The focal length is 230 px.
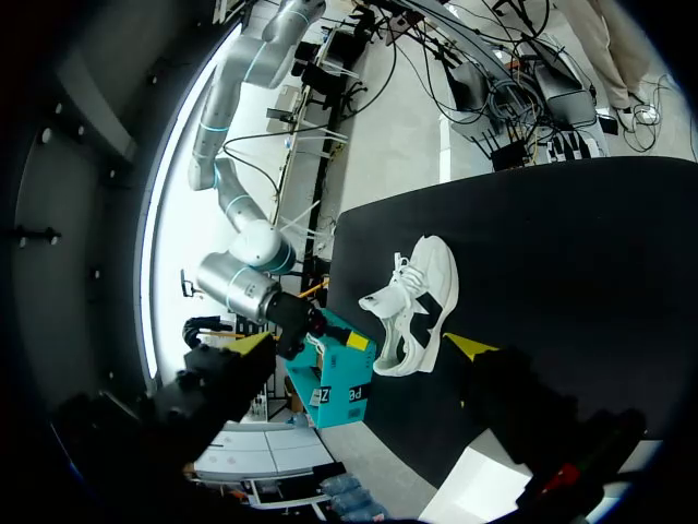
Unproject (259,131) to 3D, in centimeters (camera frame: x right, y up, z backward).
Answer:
(-148.3, 194.3, -296.7)

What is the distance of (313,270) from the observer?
288.0 cm

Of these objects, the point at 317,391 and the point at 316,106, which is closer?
the point at 317,391

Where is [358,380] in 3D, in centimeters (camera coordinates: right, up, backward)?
(1.0, -34.6, -57.8)

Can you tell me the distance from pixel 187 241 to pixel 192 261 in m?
0.286

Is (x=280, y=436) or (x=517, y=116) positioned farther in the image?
(x=280, y=436)

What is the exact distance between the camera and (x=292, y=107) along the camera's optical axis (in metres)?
3.177

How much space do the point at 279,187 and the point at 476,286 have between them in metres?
2.813

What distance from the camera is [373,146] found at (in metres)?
2.308

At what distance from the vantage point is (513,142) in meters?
0.824

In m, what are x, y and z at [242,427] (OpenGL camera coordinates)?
(-1.633, -2.490, -2.358)

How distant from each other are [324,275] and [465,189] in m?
2.412

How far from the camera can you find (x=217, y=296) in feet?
1.317

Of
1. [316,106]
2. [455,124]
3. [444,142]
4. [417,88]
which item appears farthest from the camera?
[316,106]

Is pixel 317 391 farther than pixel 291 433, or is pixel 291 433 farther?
pixel 291 433

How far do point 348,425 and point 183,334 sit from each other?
212.0cm

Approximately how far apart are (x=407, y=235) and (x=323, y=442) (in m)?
3.475

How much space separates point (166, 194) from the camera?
2.342 m

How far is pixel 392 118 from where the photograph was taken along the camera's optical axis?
6.699ft

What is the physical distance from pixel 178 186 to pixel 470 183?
137.49 inches

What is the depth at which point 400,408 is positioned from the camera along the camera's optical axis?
0.476 m

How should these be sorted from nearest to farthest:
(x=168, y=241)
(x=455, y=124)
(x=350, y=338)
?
1. (x=350, y=338)
2. (x=455, y=124)
3. (x=168, y=241)

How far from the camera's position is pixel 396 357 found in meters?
0.447
